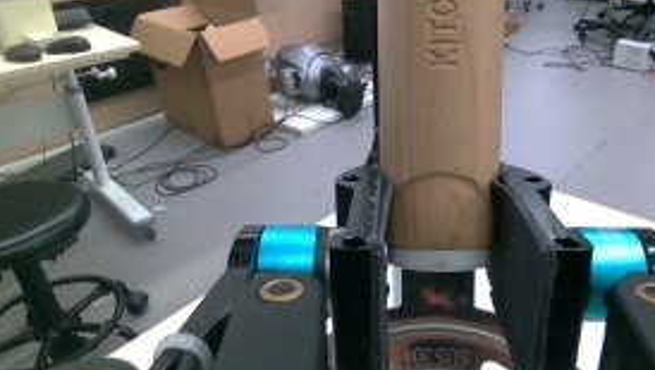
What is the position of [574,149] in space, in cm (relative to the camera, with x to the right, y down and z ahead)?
(106.5, -15.5, 212.4)

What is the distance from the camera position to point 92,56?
1.461m

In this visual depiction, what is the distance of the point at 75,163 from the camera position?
235.8cm

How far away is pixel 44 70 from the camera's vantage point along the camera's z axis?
139.8cm

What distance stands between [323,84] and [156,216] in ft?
3.537

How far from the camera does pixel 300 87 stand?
8.571ft

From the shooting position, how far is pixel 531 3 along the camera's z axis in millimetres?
4299

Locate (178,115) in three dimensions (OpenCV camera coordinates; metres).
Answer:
(-0.704, -0.333, 2.582)

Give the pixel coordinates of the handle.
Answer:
(438,51)

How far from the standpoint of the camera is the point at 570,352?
0.073 metres

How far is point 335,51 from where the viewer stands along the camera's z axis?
11.483ft

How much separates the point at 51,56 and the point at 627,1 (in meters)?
3.911

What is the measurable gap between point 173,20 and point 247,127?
577 millimetres

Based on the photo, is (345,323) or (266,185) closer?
(345,323)

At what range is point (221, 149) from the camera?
240.7cm

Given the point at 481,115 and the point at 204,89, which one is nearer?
the point at 481,115

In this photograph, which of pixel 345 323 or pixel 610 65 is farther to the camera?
pixel 610 65

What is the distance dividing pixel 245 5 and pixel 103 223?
3.623 ft
